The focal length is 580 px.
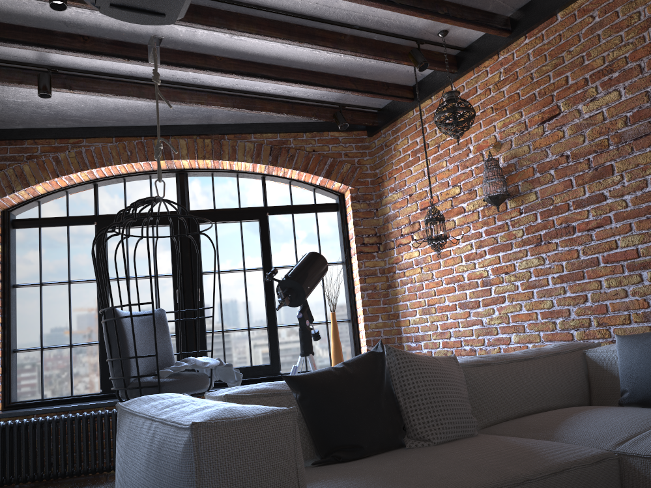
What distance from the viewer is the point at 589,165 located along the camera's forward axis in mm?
3240

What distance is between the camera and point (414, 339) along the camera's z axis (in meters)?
4.64

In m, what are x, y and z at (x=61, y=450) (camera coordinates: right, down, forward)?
(-1.86, 1.46, 4.06)

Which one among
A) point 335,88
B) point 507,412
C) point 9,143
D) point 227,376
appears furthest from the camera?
point 9,143

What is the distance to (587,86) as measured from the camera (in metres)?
3.25

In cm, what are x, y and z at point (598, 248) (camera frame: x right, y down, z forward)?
(150, 3, 319)

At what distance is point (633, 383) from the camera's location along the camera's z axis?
95.9 inches

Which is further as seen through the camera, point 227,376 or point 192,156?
point 192,156

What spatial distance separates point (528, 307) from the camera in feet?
11.9

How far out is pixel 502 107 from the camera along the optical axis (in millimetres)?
3813

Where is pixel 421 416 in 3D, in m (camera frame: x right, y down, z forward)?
(0.34, 0.62, 2.07)

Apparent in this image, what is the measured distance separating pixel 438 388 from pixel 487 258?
1.96 meters

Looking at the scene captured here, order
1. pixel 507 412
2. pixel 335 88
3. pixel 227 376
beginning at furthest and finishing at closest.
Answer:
pixel 335 88 > pixel 227 376 > pixel 507 412

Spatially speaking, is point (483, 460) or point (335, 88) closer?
point (483, 460)

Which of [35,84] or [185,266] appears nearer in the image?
[35,84]

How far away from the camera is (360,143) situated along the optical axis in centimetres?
519

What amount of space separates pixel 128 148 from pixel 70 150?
0.44m

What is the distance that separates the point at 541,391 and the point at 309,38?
2408 millimetres

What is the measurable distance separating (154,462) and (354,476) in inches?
23.2

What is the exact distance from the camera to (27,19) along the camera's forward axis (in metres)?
3.23

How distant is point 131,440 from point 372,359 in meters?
0.90

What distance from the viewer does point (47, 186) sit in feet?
15.5

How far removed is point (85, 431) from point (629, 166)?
3887mm
